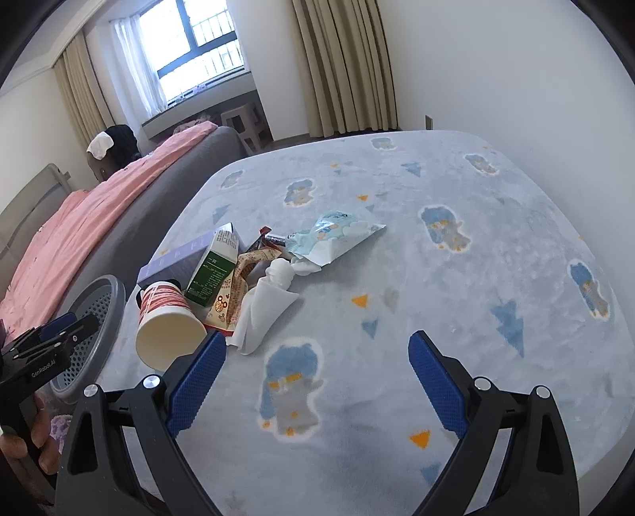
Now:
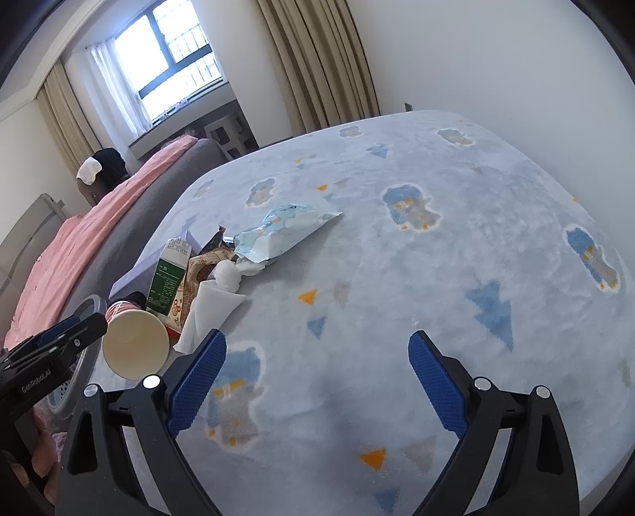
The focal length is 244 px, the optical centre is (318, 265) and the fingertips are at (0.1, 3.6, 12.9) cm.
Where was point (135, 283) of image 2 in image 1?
[171, 271]
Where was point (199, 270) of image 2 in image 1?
[245, 266]
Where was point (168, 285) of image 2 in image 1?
[214, 278]
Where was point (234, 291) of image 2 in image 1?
[287, 289]
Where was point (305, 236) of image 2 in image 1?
[355, 244]
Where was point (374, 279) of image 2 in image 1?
[418, 290]
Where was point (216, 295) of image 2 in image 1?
[274, 292]
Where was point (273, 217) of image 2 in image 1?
[329, 223]
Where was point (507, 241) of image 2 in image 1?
[522, 268]
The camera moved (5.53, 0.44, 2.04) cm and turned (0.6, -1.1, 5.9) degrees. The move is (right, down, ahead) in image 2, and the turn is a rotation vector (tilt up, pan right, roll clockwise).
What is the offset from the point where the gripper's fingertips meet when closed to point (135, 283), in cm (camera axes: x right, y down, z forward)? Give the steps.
In image 1: (171, 271)
Lens distortion: too large to triangulate
Estimated depth ≈ 24.4 cm
Right of the camera ≈ -23.0 cm
Down from the camera ≈ 2.3 cm
Offset = (right, down, depth) − fingertips = (-23.0, 2.3, 24.4) − (0.1, 3.6, 12.9) = (-23.1, -1.3, 11.5) cm
Between the fingers? no
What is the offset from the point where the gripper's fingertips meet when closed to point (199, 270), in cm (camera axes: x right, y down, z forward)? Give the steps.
In image 1: (245, 266)
Lens distortion: too large to triangulate
Estimated depth ≈ 21.4 cm
Right of the camera ≈ -11.3 cm
Down from the camera ≈ 0.4 cm
Offset = (right, down, depth) − fingertips = (-11.3, 0.4, 21.4) − (0.1, 3.6, 12.9) = (-11.4, -3.2, 8.5) cm
Between the fingers? no
